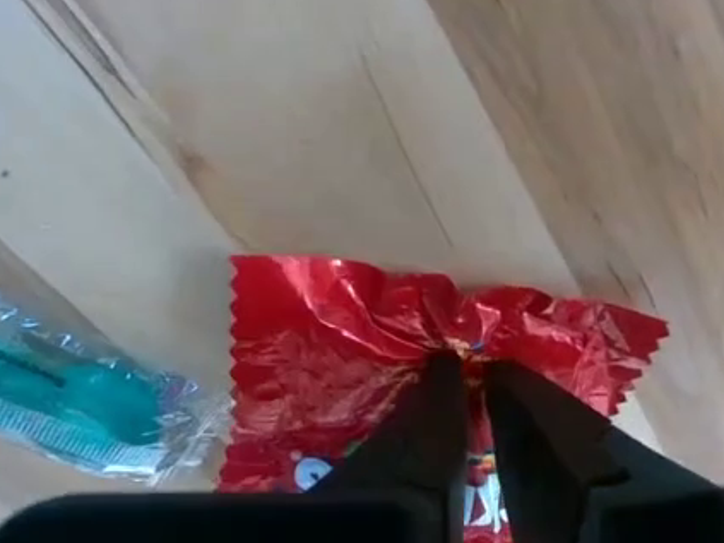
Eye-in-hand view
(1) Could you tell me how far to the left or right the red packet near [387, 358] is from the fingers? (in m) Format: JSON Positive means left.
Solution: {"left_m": 0.018}
